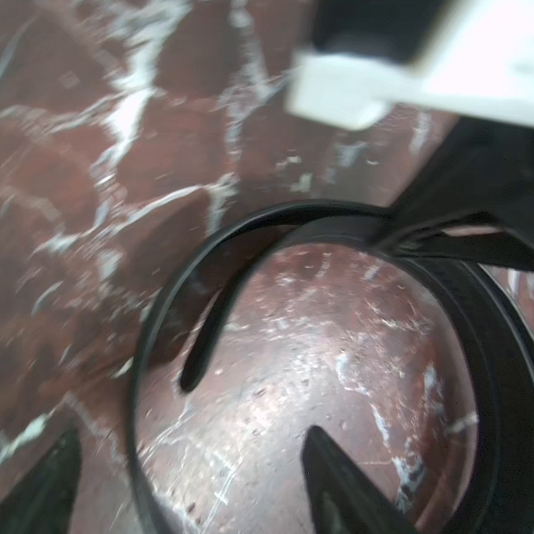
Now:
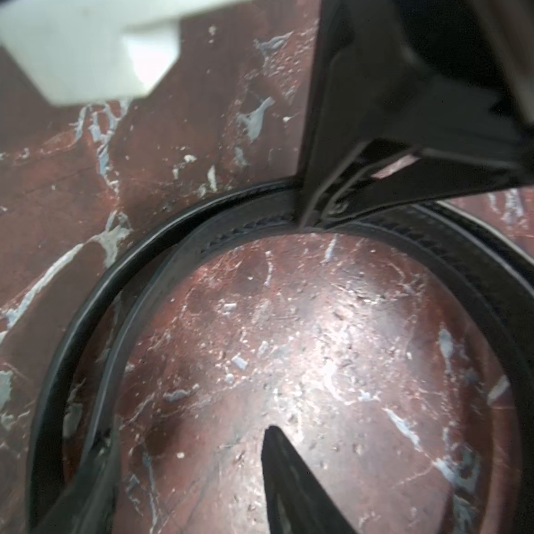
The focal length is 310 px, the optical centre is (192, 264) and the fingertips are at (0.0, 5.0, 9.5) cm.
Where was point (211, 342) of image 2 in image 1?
[265, 301]
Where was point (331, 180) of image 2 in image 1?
[426, 224]
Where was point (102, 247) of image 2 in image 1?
[209, 196]
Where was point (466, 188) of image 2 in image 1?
[514, 263]
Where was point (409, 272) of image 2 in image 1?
[421, 314]
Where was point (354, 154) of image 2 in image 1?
[460, 213]
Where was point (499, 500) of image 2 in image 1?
[431, 506]
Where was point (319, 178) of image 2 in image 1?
[416, 219]
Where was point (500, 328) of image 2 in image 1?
[487, 380]
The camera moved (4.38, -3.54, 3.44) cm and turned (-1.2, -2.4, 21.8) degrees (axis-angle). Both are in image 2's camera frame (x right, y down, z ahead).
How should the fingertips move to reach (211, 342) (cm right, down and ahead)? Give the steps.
Same point in image 1: (265, 301)
Lens distortion: small
Corrected for the turn = (265, 301) rotated by (1.2, 2.4, -21.8) degrees = (286, 262)
Parallax in y = 262 - 342 = -80 px
Pixels from centre = 262 - 264 = -2 px
Depth = (focal length × move down - pixels from centre × move ahead) / parallax = (310 × (-3.54) - (-2) × 3.44) / (-80) = (-1097.4 - (-6.88)) / (-80) = -1090.52 / (-80) = 13.6 cm
Right of the camera ≈ 0.8 cm
Down from the camera ≈ 3.2 cm
Offset = (right, down, depth) - fingertips = (0.8, 3.2, 13.6) - (0.0, 5.0, 9.5) = (0.8, -1.8, 4.1) cm
Between the fingers? no
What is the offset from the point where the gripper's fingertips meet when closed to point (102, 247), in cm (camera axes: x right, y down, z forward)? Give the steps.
Same point in image 1: (209, 196)
Lens distortion: small
Corrected for the turn = (209, 196) rotated by (1.2, 2.4, -21.8) degrees = (194, 185)
Parallax in x = 194 - 102 = 92 px
Pixels from centre = 194 - 192 = 2 px
Depth = (focal length × move right - pixels from centre × move ahead) / parallax = (310 × 4.38 - 2 × 3.44) / 92 = (1357.8 - 6.88) / 92 = 1350.92 / 92 = 14.7 cm
Right of the camera = (x - centre x) × depth / focal length = (102 - 192) × 14.7 / 310 = -4.3 cm
Down from the camera = (y - centre y) × depth / focal length = (247 - 264) × 14.7 / 310 = -0.8 cm
Offset = (right, down, depth) - fingertips = (-4.3, -0.8, 14.7) - (0.0, 5.0, 9.5) = (-4.3, -5.8, 5.2) cm
Between the fingers? no
